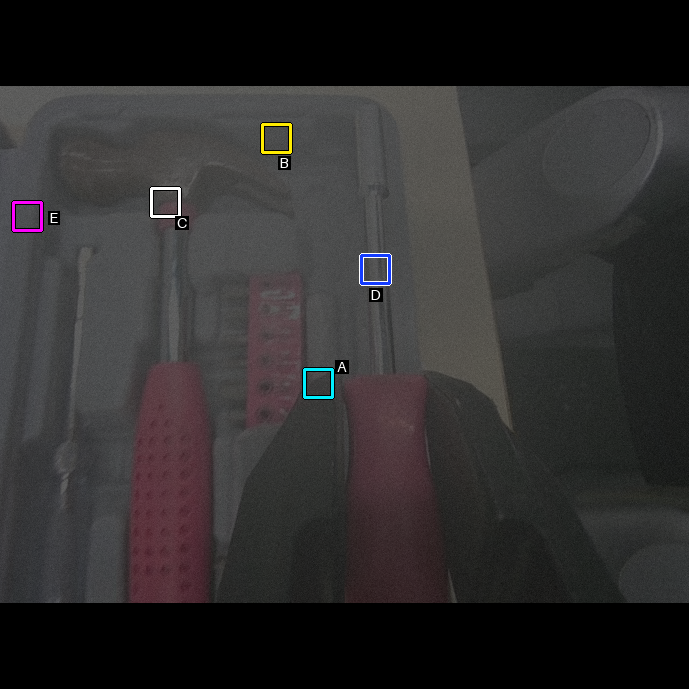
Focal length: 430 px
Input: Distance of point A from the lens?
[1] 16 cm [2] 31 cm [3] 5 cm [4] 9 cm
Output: 4
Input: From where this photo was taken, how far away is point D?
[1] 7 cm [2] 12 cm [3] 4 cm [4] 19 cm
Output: 2
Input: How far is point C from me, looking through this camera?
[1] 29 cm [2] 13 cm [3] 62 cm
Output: 2
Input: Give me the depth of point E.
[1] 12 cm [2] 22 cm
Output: 1
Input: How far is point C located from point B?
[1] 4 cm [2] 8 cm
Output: 1
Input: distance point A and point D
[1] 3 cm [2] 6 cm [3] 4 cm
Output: 3
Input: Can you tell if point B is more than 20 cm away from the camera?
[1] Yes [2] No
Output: 2
